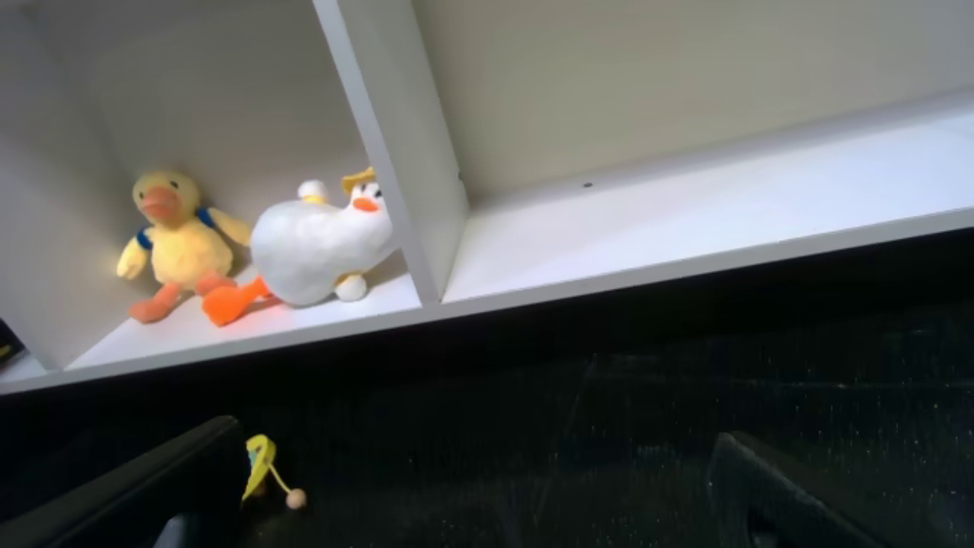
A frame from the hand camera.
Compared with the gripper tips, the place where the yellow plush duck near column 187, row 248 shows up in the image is higher.
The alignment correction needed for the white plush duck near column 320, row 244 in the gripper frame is 12 cm to the left and 7 cm down.
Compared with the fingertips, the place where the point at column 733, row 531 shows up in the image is lower.
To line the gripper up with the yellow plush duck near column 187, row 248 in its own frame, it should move 26 cm to the left and 11 cm down.
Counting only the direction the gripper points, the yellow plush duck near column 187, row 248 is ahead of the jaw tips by 31 cm.
